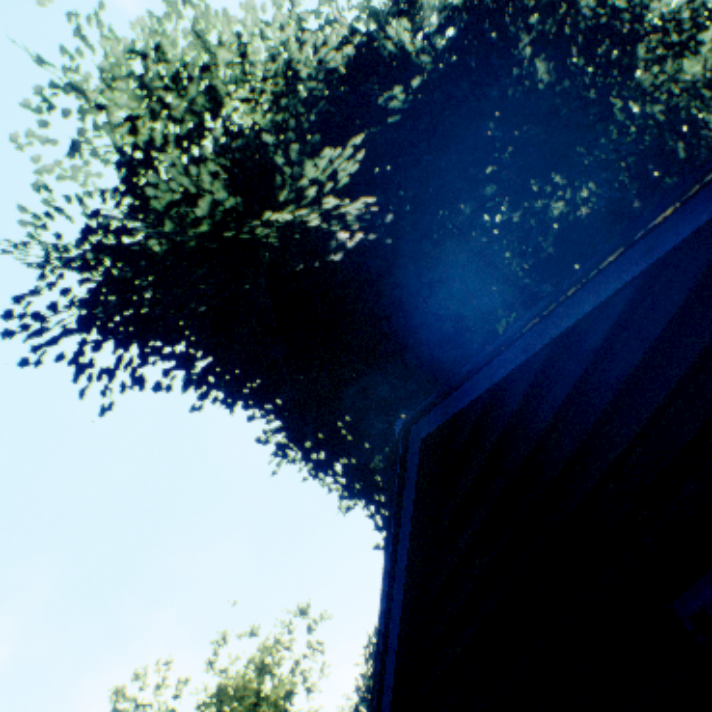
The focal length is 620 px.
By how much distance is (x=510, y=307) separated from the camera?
22.8 meters

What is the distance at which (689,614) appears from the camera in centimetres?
378

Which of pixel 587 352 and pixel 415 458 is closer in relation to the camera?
pixel 587 352

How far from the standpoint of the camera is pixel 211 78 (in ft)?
51.7

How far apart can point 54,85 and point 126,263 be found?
697 centimetres

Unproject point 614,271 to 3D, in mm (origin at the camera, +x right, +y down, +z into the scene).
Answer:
(1398, -459, 3189)

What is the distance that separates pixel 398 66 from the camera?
698 inches

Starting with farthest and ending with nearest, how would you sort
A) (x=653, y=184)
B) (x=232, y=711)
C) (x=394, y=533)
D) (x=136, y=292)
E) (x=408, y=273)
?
(x=232, y=711) → (x=653, y=184) → (x=408, y=273) → (x=136, y=292) → (x=394, y=533)

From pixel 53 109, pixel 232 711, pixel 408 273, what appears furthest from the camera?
pixel 232 711

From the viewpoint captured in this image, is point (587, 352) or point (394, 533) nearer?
point (587, 352)

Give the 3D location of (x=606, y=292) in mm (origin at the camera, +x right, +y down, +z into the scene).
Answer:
(1383, -352, 3254)

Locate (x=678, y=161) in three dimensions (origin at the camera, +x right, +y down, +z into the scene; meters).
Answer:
(11.36, -6.86, 20.67)

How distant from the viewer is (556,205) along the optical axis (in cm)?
2279

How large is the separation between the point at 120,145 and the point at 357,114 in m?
6.29

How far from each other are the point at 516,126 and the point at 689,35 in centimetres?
453

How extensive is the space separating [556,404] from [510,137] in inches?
503

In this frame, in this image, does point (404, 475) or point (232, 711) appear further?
point (232, 711)

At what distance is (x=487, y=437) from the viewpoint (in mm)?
5028

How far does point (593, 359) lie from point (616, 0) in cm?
1477

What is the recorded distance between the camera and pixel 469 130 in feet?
49.9

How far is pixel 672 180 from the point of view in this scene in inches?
884

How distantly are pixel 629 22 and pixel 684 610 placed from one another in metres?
15.4

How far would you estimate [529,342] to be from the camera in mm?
3778
